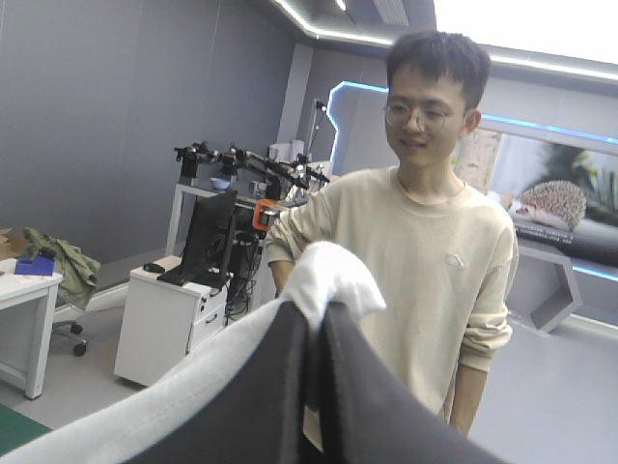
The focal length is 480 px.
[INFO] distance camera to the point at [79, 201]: 3.21 m.
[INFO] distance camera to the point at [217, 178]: 3.32 m.
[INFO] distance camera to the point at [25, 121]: 2.65 m.
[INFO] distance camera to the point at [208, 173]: 3.51 m.
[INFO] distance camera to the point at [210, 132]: 4.62 m.
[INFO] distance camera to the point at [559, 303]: 4.86 m.
